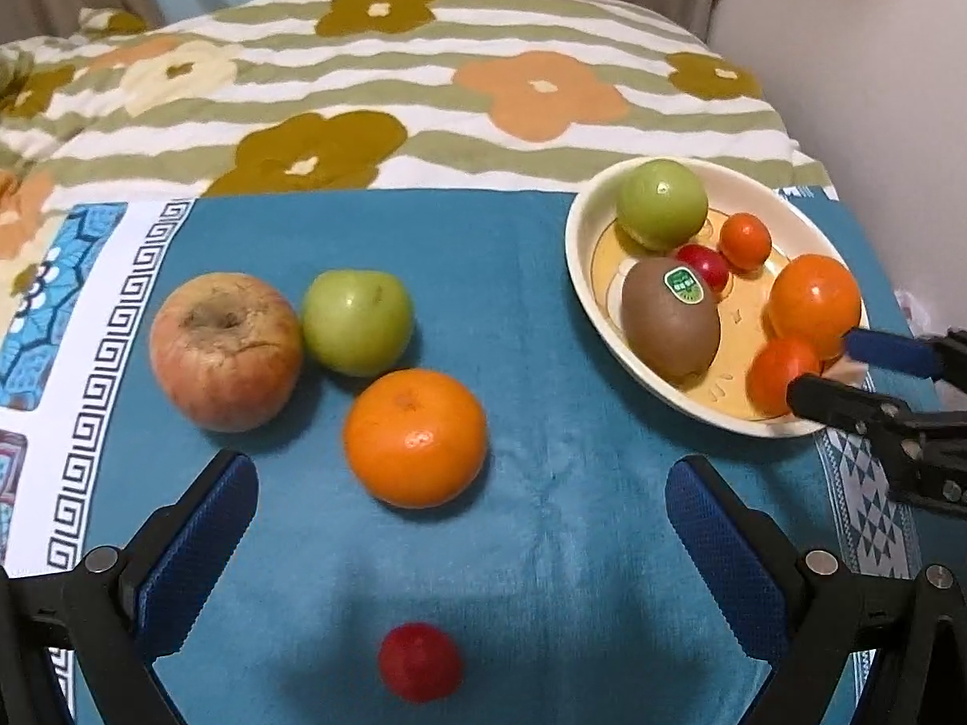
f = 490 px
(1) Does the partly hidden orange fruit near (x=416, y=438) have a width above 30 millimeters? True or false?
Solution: true
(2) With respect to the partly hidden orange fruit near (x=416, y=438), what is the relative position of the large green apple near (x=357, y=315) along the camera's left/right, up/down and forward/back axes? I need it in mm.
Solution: left: 28 millimeters; up: 45 millimeters; forward: 31 millimeters
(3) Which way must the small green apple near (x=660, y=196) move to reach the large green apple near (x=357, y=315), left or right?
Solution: left
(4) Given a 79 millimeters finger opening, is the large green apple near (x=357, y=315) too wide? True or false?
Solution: false
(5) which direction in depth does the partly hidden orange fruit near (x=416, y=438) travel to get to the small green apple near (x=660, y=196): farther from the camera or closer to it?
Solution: farther
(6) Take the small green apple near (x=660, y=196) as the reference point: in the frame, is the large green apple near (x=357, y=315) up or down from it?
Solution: down
